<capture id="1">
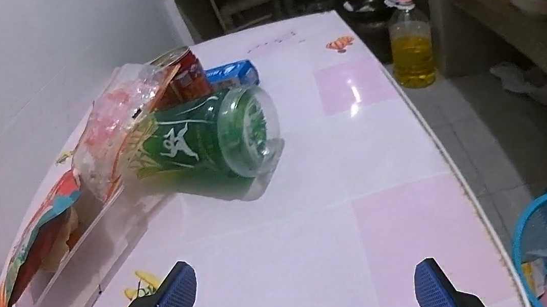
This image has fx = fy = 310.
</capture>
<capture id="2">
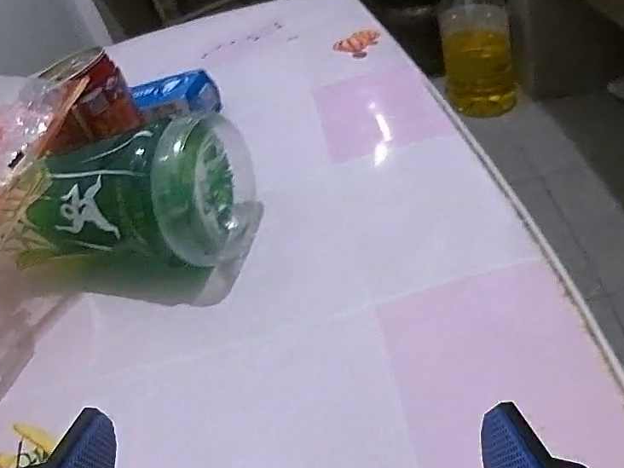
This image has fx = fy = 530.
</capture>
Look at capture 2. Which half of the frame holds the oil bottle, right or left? right
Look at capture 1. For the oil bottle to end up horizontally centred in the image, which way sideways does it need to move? left
